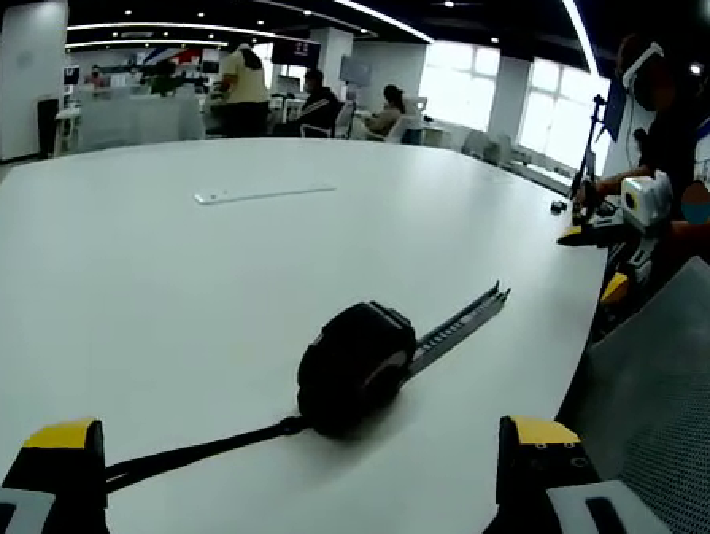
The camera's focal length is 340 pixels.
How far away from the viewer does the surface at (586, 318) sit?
About 0.449 metres.
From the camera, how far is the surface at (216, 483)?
About 0.168 metres.
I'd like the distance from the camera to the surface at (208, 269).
About 0.371 metres.
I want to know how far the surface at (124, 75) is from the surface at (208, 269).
About 6.438 metres.
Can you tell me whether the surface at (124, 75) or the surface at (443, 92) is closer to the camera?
The surface at (124, 75).
